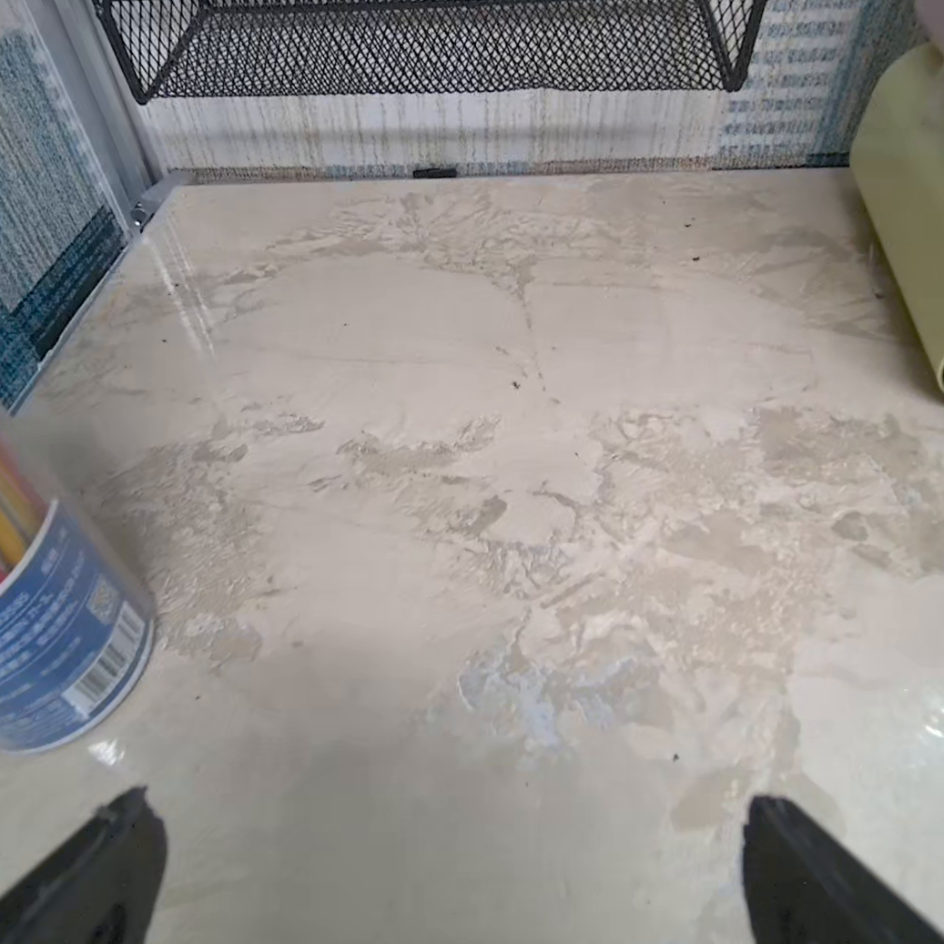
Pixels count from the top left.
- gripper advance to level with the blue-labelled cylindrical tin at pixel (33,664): 7 centimeters.
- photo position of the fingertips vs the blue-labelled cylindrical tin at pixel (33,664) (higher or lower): Lower.
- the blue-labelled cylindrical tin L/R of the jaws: Left.
